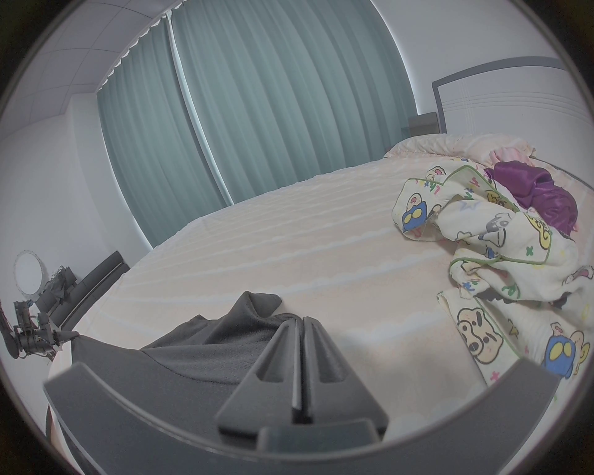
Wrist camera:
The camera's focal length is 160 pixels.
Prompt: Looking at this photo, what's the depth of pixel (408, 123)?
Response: roughly 1015 mm

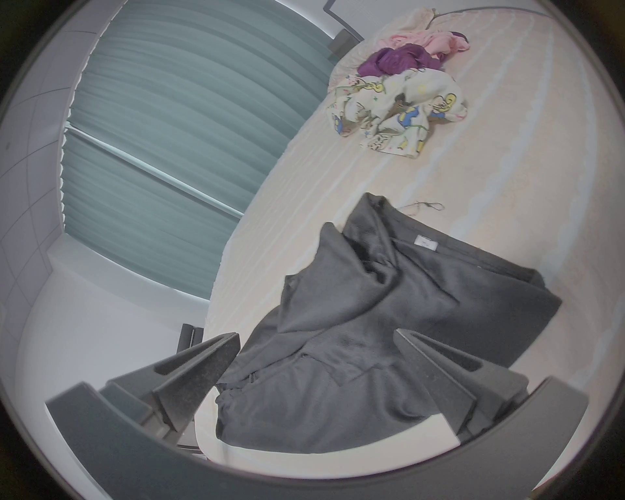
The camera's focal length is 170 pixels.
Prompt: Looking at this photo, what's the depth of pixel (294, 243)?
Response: roughly 345 mm

